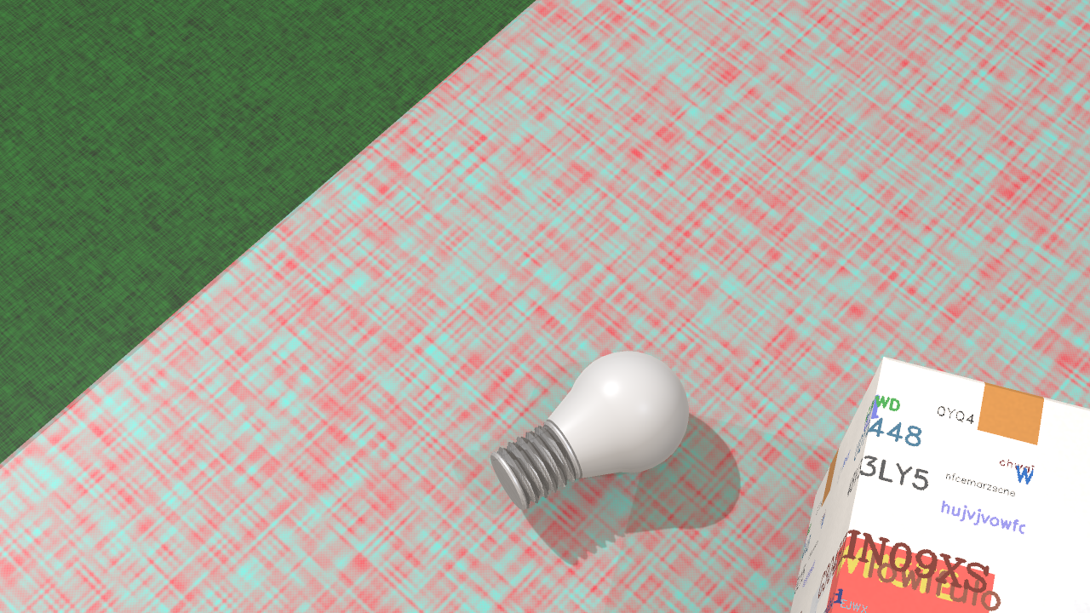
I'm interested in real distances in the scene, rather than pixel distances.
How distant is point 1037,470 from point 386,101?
3.686 ft

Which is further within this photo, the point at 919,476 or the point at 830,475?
the point at 830,475

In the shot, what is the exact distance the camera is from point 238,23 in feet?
4.537

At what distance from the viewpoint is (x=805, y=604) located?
300 mm

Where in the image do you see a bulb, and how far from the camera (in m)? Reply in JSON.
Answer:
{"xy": [599, 428], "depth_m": 0.321}

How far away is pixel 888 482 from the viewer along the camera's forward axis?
0.264 metres

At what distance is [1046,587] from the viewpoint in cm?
25.6

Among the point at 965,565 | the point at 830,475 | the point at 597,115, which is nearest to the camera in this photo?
the point at 965,565

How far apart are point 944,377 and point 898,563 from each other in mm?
35

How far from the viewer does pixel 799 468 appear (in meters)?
0.341

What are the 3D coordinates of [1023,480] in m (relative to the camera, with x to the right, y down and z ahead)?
(0.079, 0.029, 0.264)

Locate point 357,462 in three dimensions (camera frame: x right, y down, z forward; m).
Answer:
(-0.040, 0.033, 0.340)

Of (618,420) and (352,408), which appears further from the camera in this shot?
(352,408)

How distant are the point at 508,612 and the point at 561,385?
0.171ft

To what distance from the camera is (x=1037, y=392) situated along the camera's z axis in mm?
350

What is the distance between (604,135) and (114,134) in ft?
3.374

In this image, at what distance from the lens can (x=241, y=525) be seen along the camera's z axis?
33.3cm

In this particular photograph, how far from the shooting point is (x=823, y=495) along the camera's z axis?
31.9 centimetres
